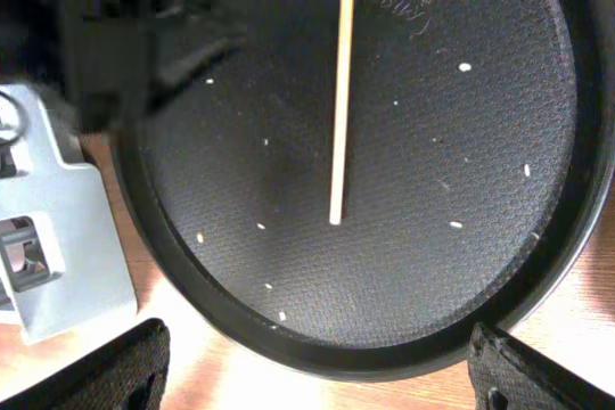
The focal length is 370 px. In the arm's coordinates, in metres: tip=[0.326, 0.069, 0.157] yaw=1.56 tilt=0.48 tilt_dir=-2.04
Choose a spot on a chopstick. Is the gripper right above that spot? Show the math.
Chopstick: at (343, 114)
Spot straight below the gripper: (424, 208)
Error right in the picture ≈ -0.057 m
Error up in the picture ≈ 0.058 m
Picture right, in the arm's axes = (cos(yaw), sin(yaw)) = (cos(1.56), sin(1.56)) = (0.011, 1.000)
Picture up, in the arm's axes = (-sin(yaw), cos(yaw)) = (-1.000, 0.011)
Move = error right × picture right + error up × picture up = -0.057 × (0.011, 1.000) + 0.058 × (-1.000, 0.011) = (-0.059, -0.056) m
Target = tip + move = (0.326, 0.069) + (-0.059, -0.056) = (0.267, 0.013) m
Distance to move = √((-0.059)² + (-0.056)²) = 0.081 m
Lined up (within 0.02 m)? 0.081 ≥ 0.02, so no
